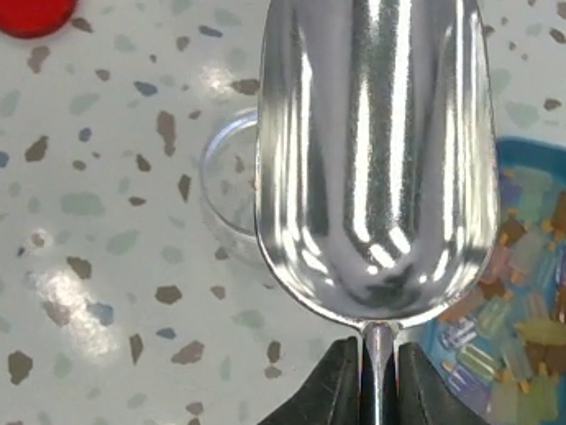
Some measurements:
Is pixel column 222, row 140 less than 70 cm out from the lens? yes
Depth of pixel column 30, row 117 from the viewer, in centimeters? 45.3 cm
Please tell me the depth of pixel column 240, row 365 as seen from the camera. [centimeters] 40.4 cm
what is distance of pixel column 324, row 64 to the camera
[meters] 0.169 m
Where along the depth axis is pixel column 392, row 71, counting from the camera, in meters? 0.166 m
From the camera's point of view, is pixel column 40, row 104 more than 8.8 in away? yes
